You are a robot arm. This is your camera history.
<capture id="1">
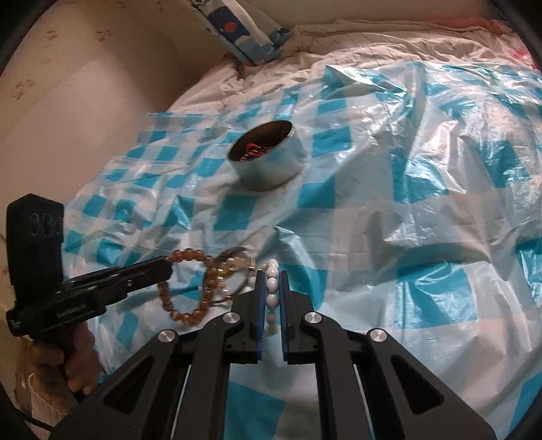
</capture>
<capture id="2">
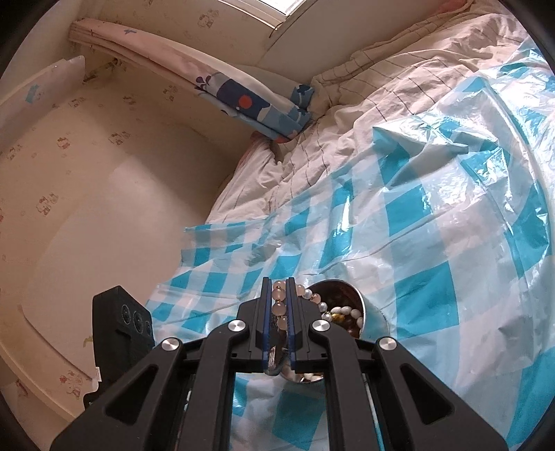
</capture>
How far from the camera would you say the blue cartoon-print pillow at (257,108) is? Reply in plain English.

Somewhere near 28.5 inches.

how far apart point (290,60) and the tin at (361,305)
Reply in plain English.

roughly 37.9 inches

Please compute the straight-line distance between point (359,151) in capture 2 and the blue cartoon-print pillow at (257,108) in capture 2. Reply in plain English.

Best guess: 21.0 inches.

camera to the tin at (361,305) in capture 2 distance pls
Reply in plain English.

5.8 inches, roughly.

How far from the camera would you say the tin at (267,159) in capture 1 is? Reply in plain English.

Its depth is about 9.0 inches.

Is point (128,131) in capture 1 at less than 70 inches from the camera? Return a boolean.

true

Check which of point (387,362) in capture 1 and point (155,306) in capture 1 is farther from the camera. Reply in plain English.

Point (155,306) in capture 1 is the more distant one.

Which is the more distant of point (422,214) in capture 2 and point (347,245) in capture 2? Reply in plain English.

Point (347,245) in capture 2, it's more distant.

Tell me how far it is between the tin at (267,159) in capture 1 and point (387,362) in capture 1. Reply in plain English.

I get 8.6 inches.

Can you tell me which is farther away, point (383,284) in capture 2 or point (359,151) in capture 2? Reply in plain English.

That would be point (359,151) in capture 2.

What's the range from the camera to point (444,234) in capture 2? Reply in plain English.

Maybe 5.8 inches.

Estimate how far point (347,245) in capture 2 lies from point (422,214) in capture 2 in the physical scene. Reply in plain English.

Roughly 4.1 inches.

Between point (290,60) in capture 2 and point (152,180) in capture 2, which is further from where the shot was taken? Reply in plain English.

Point (152,180) in capture 2 is the farther one.

